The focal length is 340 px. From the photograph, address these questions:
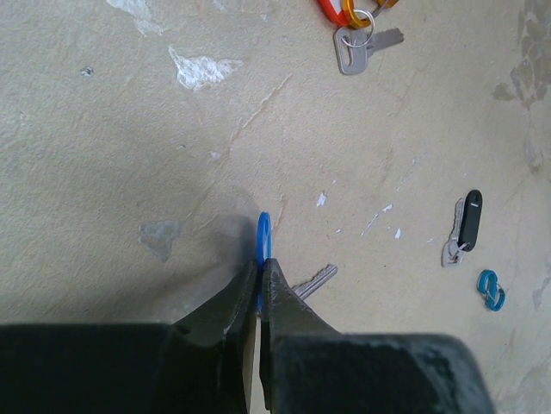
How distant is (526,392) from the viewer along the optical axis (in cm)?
39.6

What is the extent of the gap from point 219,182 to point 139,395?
12.3 cm

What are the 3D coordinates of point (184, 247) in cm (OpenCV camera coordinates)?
(-4.1, 1.6, 14.5)

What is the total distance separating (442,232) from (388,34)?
144 mm

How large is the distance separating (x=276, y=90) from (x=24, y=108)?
0.098 m

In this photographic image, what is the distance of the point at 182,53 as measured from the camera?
0.432ft

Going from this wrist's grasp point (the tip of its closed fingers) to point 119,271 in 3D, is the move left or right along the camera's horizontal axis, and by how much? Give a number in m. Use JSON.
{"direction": "left", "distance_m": 0.055}

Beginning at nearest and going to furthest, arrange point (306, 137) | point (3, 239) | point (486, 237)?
point (3, 239)
point (306, 137)
point (486, 237)

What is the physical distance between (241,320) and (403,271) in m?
0.177

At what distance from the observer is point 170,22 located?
0.419 ft

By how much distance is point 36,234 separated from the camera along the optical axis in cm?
11.5

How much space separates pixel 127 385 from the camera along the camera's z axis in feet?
0.096

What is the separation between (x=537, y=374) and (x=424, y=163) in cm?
36.8

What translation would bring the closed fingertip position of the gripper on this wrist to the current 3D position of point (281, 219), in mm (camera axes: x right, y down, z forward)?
(9, -20, 21)

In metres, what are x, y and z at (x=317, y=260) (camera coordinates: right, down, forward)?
(0.021, 0.028, 0.186)

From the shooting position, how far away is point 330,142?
0.584ft

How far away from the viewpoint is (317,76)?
167 millimetres

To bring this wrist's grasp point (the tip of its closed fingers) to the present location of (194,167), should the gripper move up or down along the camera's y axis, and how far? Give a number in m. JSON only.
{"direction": "up", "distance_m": 0.043}

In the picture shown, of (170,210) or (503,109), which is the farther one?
(503,109)

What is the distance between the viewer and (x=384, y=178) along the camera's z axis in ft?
0.673

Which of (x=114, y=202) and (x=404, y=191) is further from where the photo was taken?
(x=404, y=191)

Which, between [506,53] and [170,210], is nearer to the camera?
[170,210]

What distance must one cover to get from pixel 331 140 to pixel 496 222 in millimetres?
204

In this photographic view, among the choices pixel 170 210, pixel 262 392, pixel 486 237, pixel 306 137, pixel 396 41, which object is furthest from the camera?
pixel 486 237

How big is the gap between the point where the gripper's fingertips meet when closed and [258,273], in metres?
0.018

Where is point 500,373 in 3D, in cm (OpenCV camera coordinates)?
(23.2, 17.1, 34.8)

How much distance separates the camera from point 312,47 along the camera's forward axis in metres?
0.163
